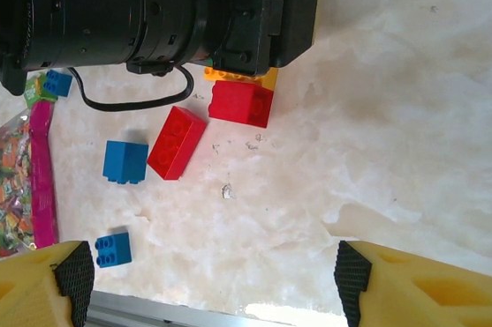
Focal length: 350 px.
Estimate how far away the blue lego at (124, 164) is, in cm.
35.0
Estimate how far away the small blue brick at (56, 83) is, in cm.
49.0
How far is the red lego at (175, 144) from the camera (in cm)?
34.0
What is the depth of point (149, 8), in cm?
15.4
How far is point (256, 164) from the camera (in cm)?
29.1
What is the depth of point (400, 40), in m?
0.234
